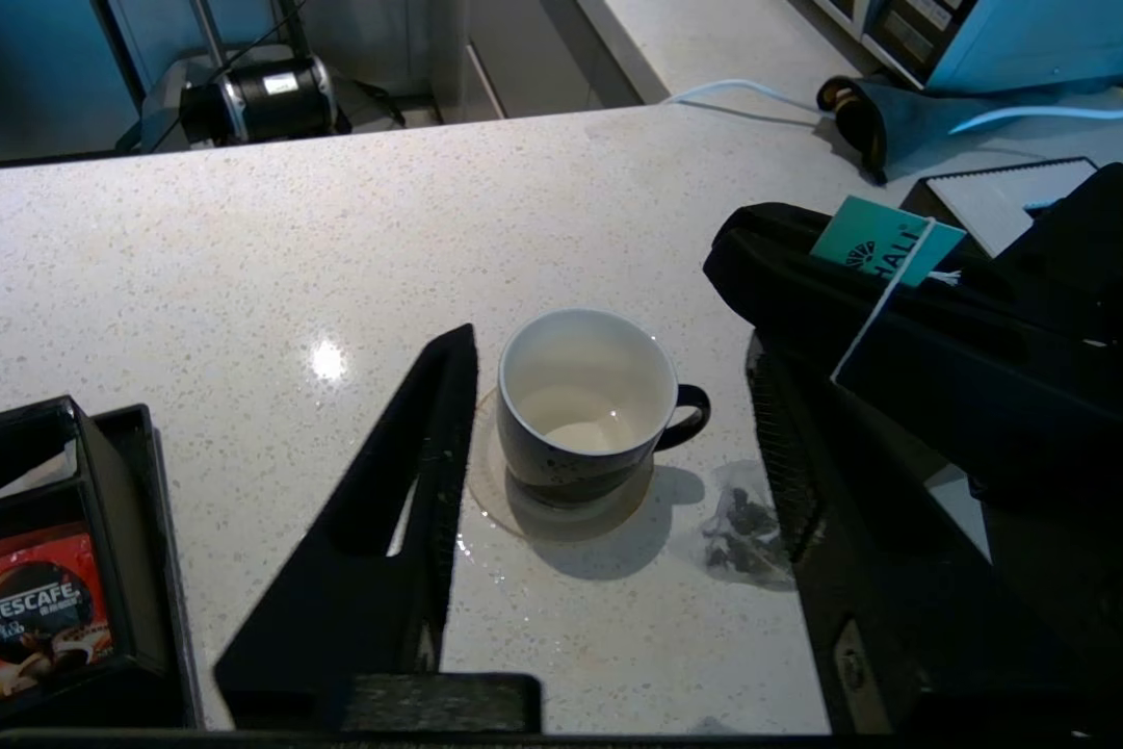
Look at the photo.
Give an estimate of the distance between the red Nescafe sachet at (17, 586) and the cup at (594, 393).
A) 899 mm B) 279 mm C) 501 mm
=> B
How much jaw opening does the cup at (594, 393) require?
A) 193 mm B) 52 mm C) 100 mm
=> C
